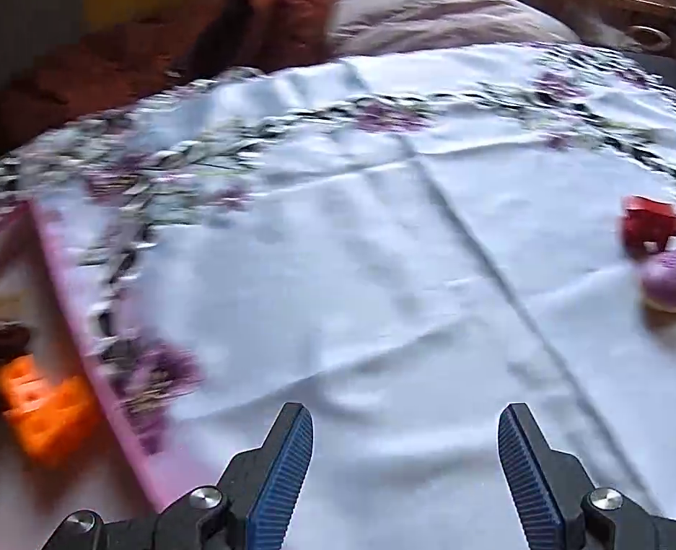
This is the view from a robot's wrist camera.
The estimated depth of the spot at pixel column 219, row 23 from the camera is 59.2 cm.
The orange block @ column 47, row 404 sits 17.1 cm from the camera.
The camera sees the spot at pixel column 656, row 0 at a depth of 85.9 cm.
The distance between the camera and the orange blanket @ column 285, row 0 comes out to 57.6 cm.
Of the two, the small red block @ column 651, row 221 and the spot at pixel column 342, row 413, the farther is the small red block @ column 651, row 221.
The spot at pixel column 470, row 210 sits 27.5 cm from the camera.
